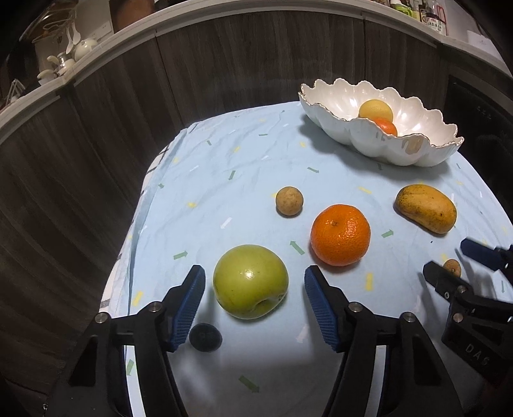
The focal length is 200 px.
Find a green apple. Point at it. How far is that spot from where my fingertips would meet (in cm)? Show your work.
Where the fingertips would meet: at (253, 269), depth ~ 13.1 cm
Green apple: at (251, 281), depth ~ 10.3 cm
Ahead = object depth - fingertip depth = 10.3 - 13.1 = -2.8 cm
Right of the fingertips ~ -0.1 cm
Down from the fingertips ~ 0.0 cm
Distance = sqrt(ahead**2 + right**2 + down**2) = sqrt((-2.8)**2 + (-0.1)**2 + 0.0**2) = 2.8 cm
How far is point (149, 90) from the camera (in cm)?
43.3
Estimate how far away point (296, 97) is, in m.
0.498
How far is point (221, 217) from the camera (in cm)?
19.1
